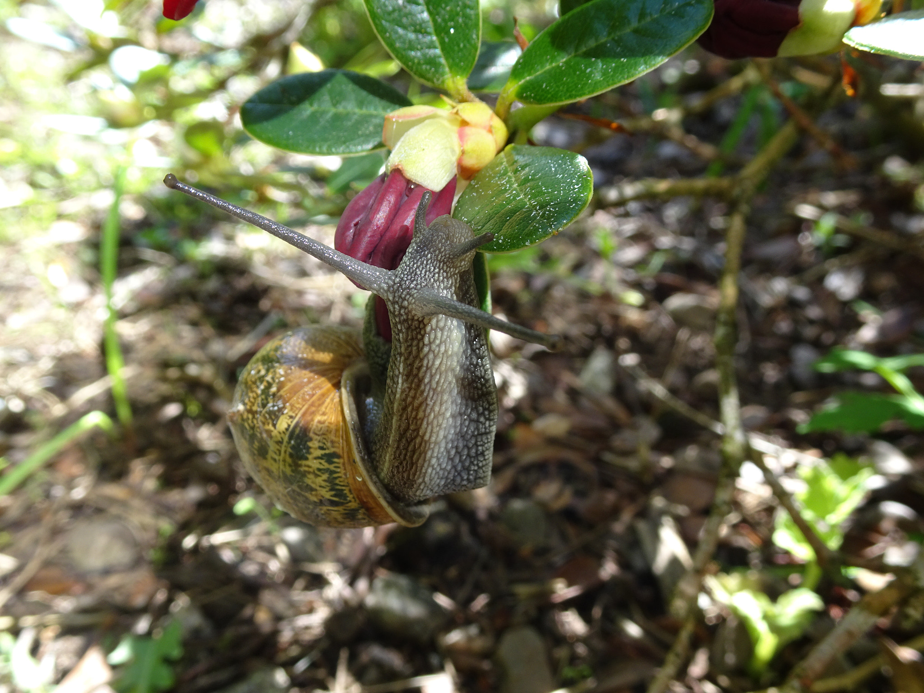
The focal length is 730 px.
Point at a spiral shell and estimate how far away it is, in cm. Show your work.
Location: (313, 431)
Edges: (278, 338), (348, 527)
Apparent size = √((348 − 278)² + (527 − 338)²) = 202 px
Real size ≈ 3.3 cm
Distance from the camera = focal length × real size / apparent size = 730 × 3.3 / 202 = 11.9 cm
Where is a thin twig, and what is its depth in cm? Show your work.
Location: (752, 445)
Edges: (625, 354), (832, 555)
Apparent size = √((832 − 625)² + (555 − 354)²) = 289 px
Real size ≈ 7.8 cm
Distance from the camera = focal length × real size / apparent size = 730 × 7.8 / 289 = 19.7 cm
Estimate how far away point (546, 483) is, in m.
0.20
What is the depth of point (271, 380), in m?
0.12
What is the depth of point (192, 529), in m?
0.20
